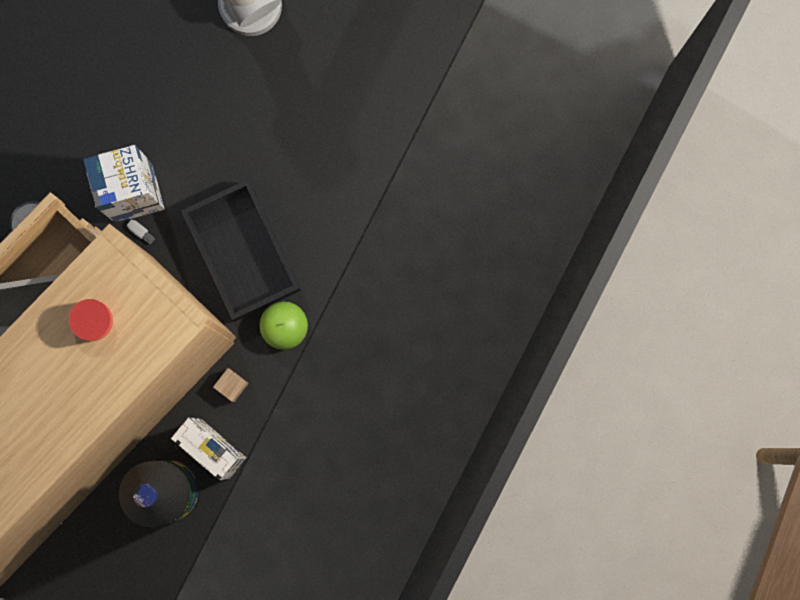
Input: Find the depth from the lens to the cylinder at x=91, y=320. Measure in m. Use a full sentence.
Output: Seen from the camera, the cylinder at x=91, y=320 lies at a depth of 2.63 m.
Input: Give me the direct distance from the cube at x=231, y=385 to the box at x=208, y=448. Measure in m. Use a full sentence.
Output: The distance of the cube at x=231, y=385 from the box at x=208, y=448 is about 0.18 m.
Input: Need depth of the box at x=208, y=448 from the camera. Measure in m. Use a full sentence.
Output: The distance between the camera and the box at x=208, y=448 comes out to 2.92 m.
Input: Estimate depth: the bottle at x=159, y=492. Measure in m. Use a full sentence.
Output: Measured from the camera, the bottle at x=159, y=492 is 2.81 m away.
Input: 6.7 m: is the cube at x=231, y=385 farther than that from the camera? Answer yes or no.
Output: no
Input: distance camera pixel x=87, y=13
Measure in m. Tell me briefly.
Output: The camera is separated from pixel x=87, y=13 by 3.14 m.
